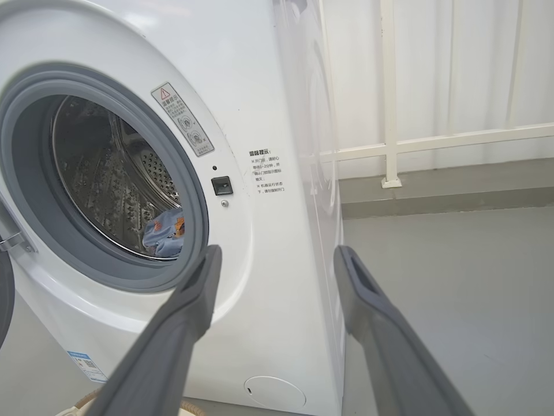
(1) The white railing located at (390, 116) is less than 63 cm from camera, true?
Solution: no
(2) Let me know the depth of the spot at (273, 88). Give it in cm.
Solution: 24.5 cm
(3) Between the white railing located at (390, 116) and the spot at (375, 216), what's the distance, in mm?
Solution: 360 mm
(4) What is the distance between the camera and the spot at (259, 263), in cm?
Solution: 33.9 cm
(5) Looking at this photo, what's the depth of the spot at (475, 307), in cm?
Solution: 63.9 cm
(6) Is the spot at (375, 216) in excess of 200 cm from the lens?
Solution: no
